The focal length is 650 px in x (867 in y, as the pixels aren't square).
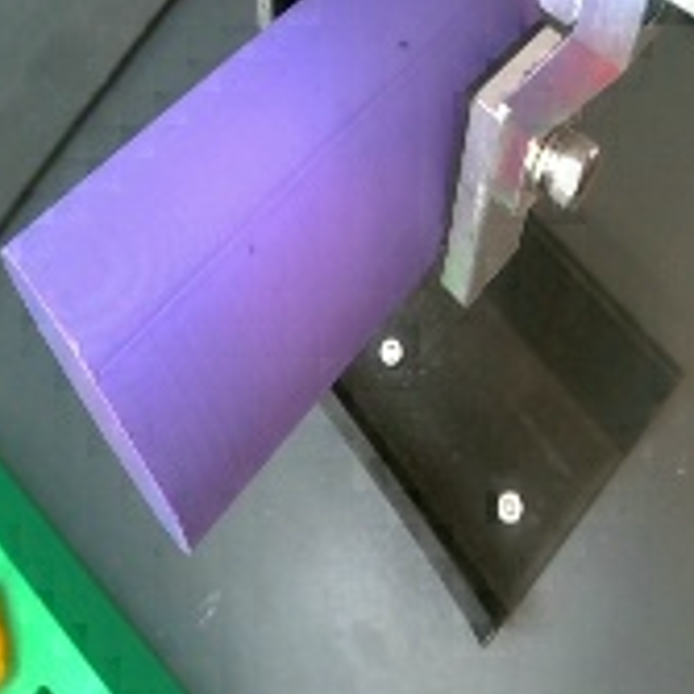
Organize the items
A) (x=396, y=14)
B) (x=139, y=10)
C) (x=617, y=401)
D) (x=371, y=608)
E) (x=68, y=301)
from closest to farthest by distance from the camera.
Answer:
1. (x=68, y=301)
2. (x=396, y=14)
3. (x=617, y=401)
4. (x=371, y=608)
5. (x=139, y=10)

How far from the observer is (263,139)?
11.7 centimetres

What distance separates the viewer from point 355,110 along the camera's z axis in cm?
12.3

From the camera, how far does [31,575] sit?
31.1 centimetres

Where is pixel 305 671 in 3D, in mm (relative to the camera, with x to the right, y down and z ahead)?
(-19, 113, 311)

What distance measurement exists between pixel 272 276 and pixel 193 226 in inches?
0.59

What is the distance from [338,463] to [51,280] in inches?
9.02

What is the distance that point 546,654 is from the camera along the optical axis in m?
0.282

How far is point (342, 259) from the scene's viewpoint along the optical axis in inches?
4.76

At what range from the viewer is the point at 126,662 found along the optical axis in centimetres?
31.0

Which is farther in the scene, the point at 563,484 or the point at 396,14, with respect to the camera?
the point at 563,484

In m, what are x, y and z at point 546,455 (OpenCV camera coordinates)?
(0.087, 0.035, 0.288)

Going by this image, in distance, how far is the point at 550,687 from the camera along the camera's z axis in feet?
0.916

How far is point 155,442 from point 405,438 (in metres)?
0.213

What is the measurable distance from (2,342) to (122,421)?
0.346m

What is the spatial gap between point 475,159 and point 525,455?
0.626 feet

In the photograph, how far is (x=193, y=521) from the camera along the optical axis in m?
0.112

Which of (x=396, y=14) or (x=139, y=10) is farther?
(x=139, y=10)

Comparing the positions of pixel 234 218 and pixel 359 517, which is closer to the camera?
pixel 234 218

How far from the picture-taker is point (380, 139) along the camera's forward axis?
0.124m

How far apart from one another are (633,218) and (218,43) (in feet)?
0.811

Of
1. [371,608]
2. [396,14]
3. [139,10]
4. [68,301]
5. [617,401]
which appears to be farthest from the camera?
[139,10]

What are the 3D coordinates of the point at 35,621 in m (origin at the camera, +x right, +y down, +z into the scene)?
(-0.142, 0.094, 0.299)
